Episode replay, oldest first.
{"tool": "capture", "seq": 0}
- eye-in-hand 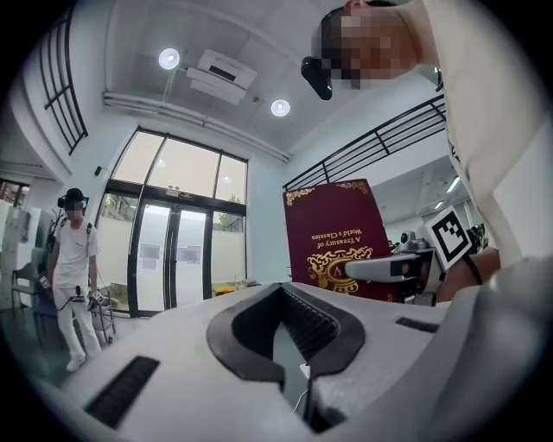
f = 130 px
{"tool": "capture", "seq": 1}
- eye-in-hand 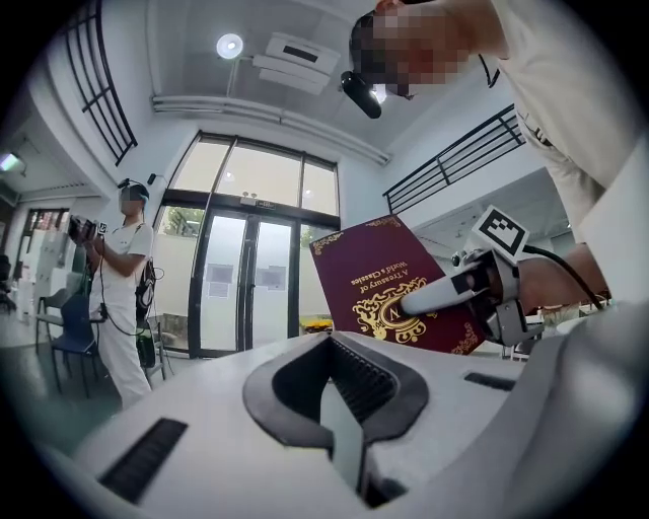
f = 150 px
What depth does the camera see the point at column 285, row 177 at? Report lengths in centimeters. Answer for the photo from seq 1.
Close to 308cm.

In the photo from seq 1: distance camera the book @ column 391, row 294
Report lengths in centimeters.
Roughly 16cm from the viewpoint.

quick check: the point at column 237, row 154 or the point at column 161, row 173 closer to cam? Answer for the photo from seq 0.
That would be the point at column 161, row 173.

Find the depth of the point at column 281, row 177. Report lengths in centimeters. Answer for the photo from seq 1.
304cm from the camera.

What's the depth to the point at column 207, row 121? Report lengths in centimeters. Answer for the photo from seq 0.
I'd estimate 278cm.

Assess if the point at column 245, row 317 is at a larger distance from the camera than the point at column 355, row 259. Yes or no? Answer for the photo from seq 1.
Yes

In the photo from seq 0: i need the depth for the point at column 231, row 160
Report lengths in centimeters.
Depth: 382cm.

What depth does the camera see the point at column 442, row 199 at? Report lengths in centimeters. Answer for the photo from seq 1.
Roughly 232cm from the viewpoint.

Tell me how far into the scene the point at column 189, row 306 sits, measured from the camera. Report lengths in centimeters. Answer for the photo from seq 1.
That's 181cm.

